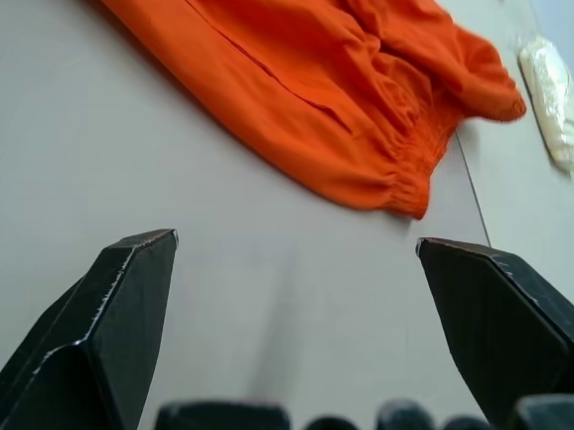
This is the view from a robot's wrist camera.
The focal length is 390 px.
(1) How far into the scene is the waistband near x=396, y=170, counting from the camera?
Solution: 24.8cm
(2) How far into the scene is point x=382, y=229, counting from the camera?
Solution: 23.9cm
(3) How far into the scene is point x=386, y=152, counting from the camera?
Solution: 24.6cm
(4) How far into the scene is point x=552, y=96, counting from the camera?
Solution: 48.5cm
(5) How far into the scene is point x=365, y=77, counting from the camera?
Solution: 24.8cm
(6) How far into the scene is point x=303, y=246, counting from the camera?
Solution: 19.1cm
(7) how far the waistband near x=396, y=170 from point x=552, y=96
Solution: 36.6cm
